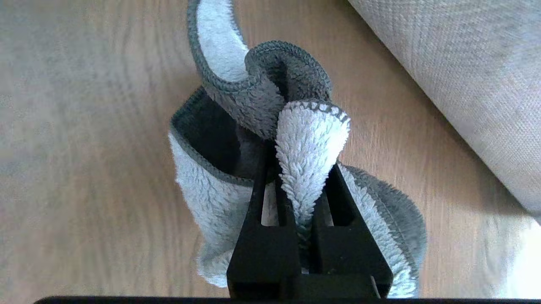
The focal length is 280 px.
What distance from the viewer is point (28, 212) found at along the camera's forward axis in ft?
0.56

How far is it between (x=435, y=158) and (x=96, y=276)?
14.10 inches

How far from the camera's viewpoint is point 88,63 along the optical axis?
0.594ft

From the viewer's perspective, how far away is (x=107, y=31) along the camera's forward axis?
18.5cm

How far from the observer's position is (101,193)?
188 millimetres

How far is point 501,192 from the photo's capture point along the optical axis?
1.290ft

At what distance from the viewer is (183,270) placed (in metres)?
0.21

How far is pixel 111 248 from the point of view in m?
0.19

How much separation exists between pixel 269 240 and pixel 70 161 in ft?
0.55

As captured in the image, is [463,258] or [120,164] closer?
[120,164]

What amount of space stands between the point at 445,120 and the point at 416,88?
6.3 cm

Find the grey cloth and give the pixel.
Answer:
(250, 167)

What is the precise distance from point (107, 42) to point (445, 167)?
0.37 m

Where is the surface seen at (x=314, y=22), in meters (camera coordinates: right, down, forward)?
(0.040, -0.122, 0.250)

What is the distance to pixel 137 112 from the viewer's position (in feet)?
0.64

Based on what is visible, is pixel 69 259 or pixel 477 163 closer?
pixel 69 259

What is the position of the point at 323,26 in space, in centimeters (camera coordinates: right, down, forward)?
(4.8, -12.1, 25.4)
